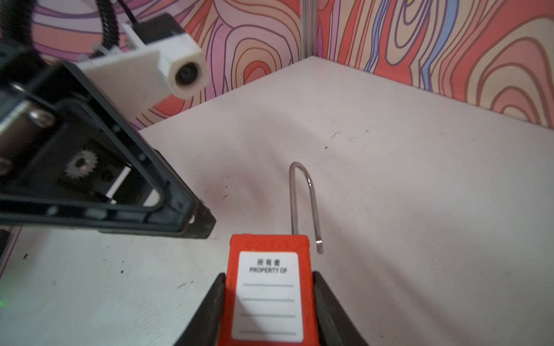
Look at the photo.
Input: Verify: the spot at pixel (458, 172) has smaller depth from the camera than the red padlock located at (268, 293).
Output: No
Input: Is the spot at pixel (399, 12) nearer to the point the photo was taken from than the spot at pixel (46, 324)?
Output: No
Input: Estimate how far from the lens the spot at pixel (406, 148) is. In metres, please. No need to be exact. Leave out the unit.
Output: 0.28
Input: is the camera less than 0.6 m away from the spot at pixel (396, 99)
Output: Yes
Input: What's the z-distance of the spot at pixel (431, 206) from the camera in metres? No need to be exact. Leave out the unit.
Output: 0.22
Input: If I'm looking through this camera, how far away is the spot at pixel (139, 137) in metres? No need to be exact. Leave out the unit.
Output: 0.09
